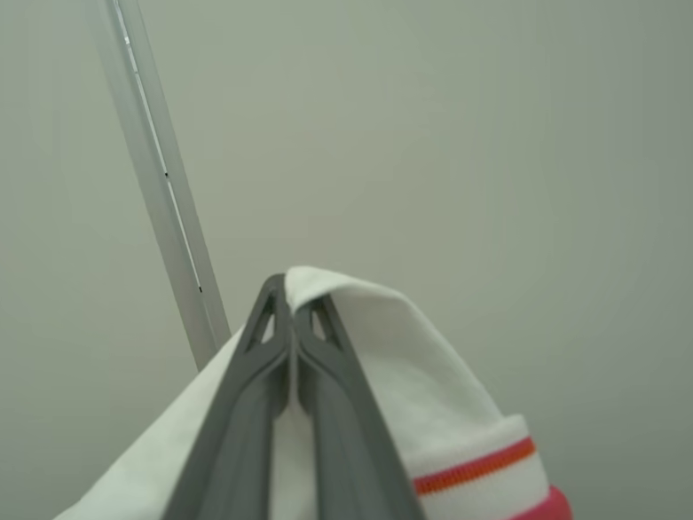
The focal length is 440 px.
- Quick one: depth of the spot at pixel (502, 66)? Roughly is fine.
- About 41 cm
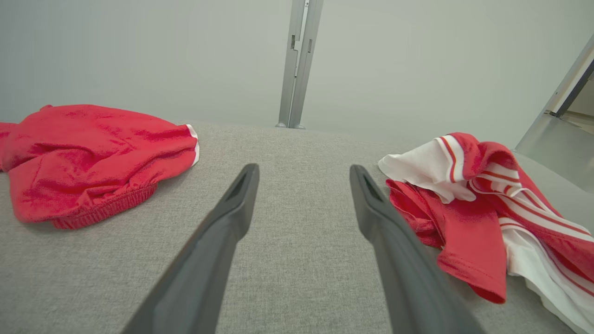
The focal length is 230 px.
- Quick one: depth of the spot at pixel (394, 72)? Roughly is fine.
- About 71 cm
